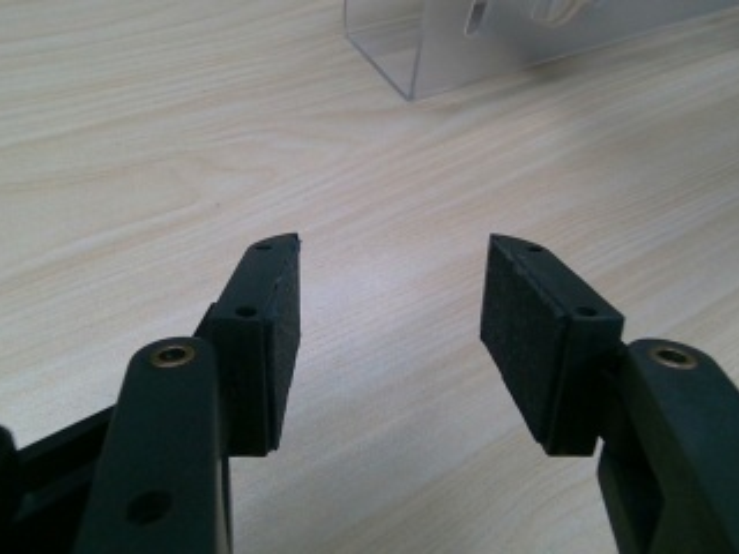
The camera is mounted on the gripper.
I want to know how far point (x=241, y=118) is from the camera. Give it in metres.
About 0.214 m from the camera.
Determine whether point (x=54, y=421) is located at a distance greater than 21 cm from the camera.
no
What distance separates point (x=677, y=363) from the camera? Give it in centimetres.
Maybe 7.2 cm.
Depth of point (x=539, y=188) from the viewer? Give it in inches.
Roughly 8.2 in from the viewpoint.
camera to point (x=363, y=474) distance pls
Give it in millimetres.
133 mm, roughly.
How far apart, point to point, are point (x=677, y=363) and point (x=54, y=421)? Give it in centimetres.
That's roughly 14.5 cm.
